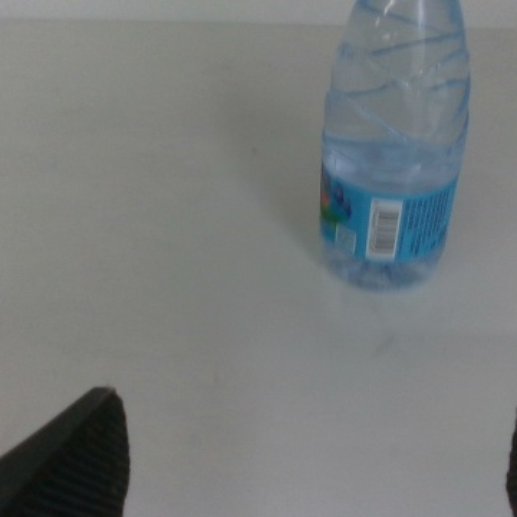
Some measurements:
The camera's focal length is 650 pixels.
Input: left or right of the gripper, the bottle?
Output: right
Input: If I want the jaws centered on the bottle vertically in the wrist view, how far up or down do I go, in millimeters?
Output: up by 16
